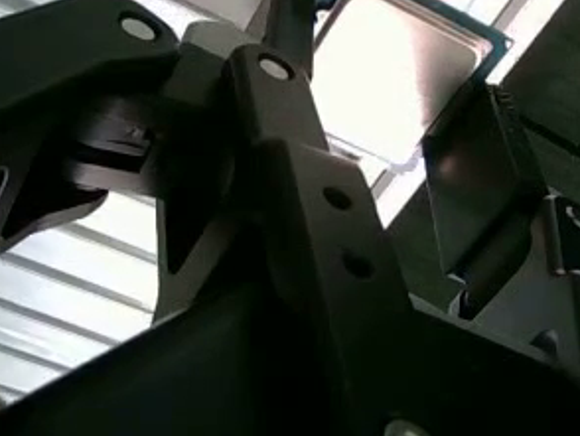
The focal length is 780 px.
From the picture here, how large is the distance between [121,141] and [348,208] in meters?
0.04

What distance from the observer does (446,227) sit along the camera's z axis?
140 mm

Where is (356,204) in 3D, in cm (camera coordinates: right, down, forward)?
(0.8, -0.2, 9.0)

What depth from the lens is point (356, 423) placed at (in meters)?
0.07

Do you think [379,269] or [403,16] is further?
[403,16]

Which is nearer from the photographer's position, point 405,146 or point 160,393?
point 160,393

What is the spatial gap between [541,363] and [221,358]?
3.8 cm

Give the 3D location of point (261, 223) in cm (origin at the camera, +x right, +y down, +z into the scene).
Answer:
(-0.3, 0.1, 8.9)

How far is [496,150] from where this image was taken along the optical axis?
134mm

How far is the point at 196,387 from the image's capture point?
2.83 inches

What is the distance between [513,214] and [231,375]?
69mm

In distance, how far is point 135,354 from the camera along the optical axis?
7.3 cm

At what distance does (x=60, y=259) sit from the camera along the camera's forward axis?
0.46 meters

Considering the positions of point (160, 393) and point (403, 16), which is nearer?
point (160, 393)

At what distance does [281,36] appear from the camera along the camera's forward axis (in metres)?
0.12

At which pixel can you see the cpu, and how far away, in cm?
(407, 58), 14.0 cm

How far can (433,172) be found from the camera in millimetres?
151

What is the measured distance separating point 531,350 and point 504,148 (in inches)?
1.84
